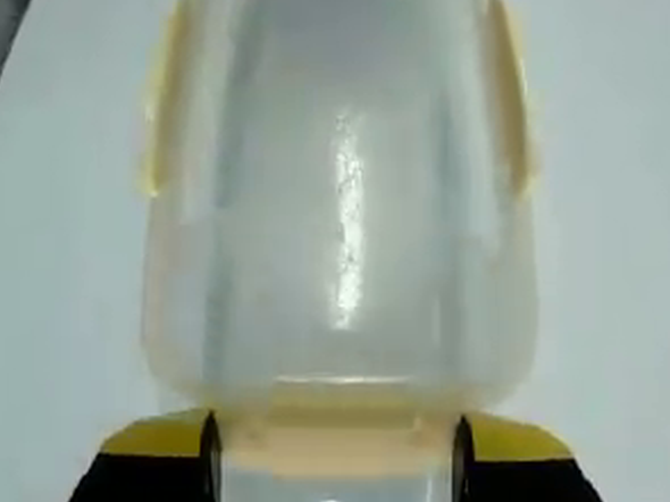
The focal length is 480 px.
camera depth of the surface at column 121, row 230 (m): 0.218
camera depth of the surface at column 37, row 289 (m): 0.212
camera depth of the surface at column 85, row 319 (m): 0.210
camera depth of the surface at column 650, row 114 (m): 0.226
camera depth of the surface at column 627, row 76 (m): 0.231
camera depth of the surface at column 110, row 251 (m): 0.216
